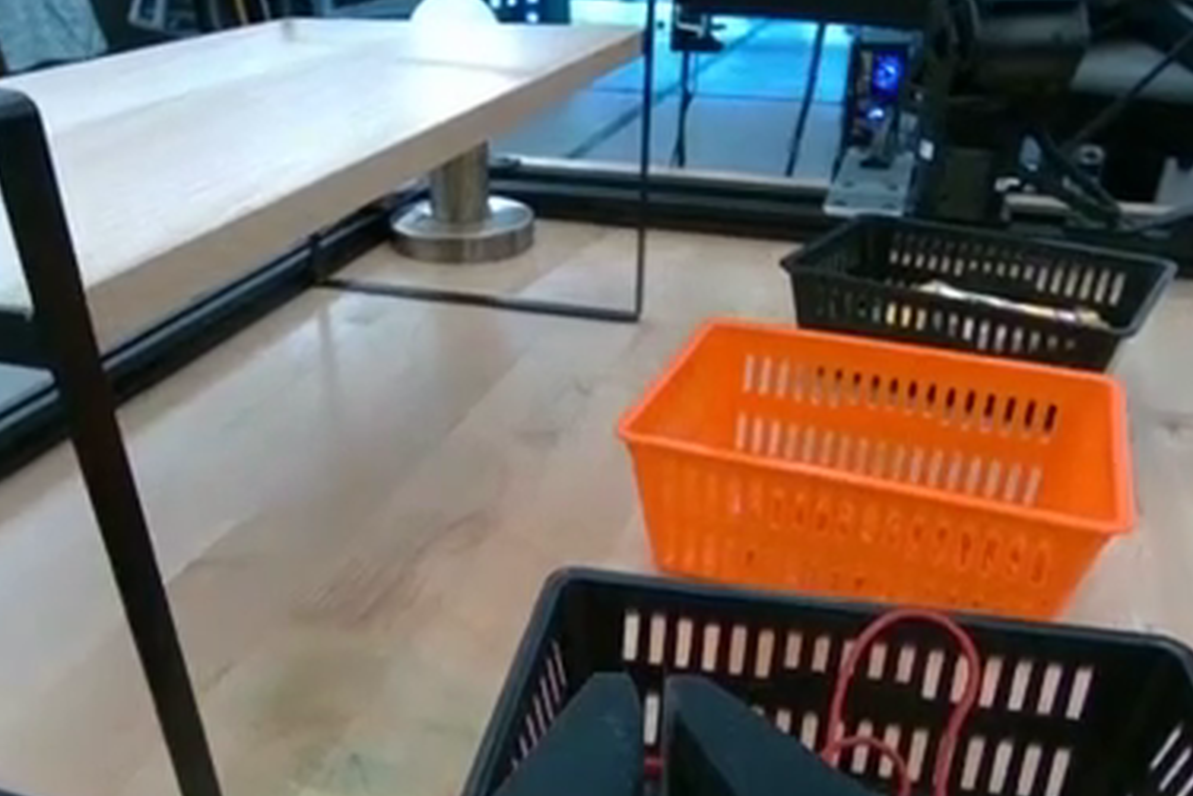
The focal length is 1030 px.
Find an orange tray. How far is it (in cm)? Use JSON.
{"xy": [975, 518], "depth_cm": 29.8}
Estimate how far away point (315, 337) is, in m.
0.564
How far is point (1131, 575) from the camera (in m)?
0.364
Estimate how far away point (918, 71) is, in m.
0.658
